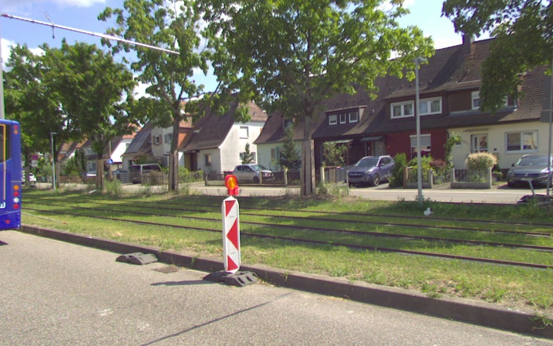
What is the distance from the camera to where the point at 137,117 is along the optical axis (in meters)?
28.2

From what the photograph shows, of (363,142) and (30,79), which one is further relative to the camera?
(30,79)

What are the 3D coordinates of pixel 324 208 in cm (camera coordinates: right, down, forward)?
(171, 123, 1526)

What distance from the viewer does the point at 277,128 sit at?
3902 centimetres

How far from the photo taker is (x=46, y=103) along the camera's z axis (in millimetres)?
37080

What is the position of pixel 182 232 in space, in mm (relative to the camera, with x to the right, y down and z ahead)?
(-2426, 1498, 11038)

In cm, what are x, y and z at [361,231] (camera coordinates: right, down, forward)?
(195, 130, 977)

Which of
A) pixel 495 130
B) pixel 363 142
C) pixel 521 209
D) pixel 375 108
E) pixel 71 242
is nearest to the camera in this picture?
pixel 71 242

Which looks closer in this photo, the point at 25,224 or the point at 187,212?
the point at 25,224

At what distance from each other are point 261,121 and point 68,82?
2151cm

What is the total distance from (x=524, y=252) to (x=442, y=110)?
22951mm

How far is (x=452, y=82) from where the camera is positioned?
29632 millimetres

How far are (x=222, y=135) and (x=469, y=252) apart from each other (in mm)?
38179

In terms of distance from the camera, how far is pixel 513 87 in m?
13.3

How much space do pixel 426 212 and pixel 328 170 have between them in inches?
601

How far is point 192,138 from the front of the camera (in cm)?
4853

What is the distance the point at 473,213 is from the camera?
1206cm

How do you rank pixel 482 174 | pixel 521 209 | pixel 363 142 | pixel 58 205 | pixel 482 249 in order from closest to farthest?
pixel 482 249
pixel 521 209
pixel 482 174
pixel 58 205
pixel 363 142

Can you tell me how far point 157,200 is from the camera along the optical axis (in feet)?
75.6

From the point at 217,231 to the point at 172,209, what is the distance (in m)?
7.27

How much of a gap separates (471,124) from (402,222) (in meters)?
17.7

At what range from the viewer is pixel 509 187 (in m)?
20.7
